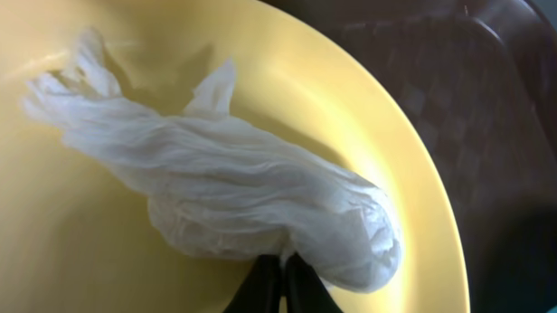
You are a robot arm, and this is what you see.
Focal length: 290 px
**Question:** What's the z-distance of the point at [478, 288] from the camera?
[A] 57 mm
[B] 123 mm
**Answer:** B

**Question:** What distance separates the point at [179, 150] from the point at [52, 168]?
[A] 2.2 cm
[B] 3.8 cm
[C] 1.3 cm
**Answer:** B

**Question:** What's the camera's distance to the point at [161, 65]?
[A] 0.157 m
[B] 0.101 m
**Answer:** B

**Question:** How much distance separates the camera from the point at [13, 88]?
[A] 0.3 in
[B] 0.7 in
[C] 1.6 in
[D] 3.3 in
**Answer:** D

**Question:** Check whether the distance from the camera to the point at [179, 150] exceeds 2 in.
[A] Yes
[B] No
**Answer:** A

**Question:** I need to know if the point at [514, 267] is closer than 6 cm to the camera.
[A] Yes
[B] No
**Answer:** B

